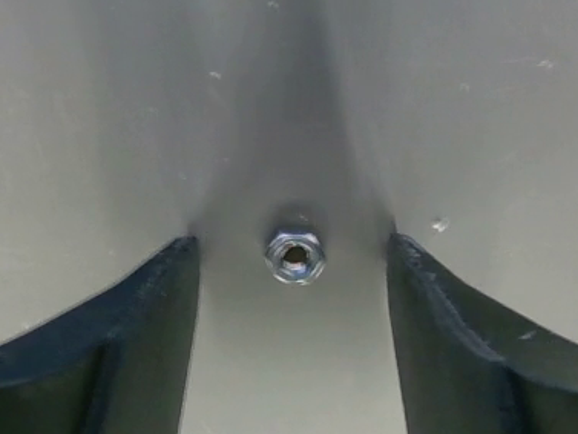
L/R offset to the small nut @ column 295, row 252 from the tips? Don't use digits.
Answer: Right by one millimetre.
